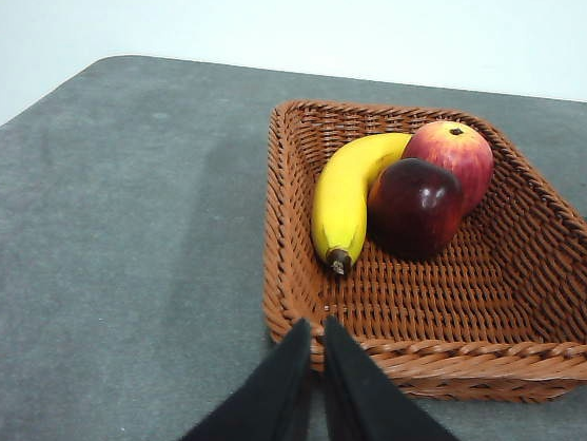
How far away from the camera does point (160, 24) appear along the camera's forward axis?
67.0 cm

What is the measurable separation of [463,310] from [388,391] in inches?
8.93

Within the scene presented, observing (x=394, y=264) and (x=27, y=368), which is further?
(x=394, y=264)

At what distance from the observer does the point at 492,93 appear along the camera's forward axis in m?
0.701

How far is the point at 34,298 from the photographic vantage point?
0.292 meters

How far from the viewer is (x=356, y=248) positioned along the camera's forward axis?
29.1 centimetres

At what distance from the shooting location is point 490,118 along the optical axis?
60.8cm

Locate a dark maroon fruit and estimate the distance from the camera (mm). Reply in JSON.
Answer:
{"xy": [415, 206], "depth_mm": 298}

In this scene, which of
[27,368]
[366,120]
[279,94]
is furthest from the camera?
[279,94]

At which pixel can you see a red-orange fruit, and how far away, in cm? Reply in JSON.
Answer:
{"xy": [453, 153], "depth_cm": 33.2}

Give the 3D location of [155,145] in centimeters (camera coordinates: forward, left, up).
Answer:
(47.0, 13.3, 7.3)

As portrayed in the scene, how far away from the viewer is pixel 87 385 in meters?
0.244

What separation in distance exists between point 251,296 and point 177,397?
79 millimetres

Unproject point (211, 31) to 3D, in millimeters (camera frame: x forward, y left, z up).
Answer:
(675, 114, 264)

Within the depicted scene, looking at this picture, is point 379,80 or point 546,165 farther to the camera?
point 379,80

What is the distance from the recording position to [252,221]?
37.4 centimetres

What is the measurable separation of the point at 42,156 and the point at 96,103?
5.18 inches

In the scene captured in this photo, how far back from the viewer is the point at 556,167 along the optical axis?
0.502m

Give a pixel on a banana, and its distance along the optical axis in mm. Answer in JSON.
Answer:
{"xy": [347, 196], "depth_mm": 313}

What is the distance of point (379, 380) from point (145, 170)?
375mm
